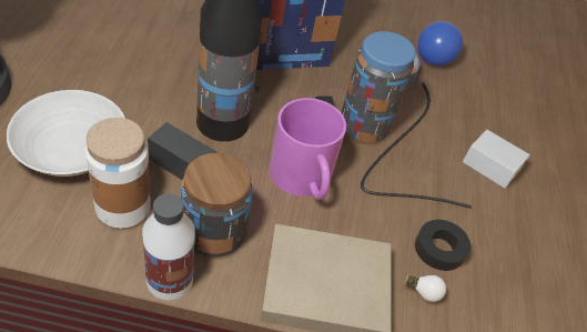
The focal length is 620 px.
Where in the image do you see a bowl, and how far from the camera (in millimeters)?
(58, 130), 840 millimeters

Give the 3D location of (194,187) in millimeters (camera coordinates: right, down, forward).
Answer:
(-108, 23, 678)

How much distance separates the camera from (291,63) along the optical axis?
99.3cm

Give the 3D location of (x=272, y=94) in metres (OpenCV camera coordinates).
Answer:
(-0.033, -0.107, 0.954)

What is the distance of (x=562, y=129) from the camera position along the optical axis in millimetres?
993

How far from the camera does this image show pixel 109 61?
95.3 centimetres

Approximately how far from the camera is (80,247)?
0.73 m

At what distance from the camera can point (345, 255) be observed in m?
0.74

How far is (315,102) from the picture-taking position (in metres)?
0.82

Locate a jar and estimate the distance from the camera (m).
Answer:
[377, 86], 0.829 m

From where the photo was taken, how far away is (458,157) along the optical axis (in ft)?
3.02

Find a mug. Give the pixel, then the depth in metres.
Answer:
(301,159), 0.778 metres

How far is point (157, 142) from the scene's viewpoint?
0.80 metres
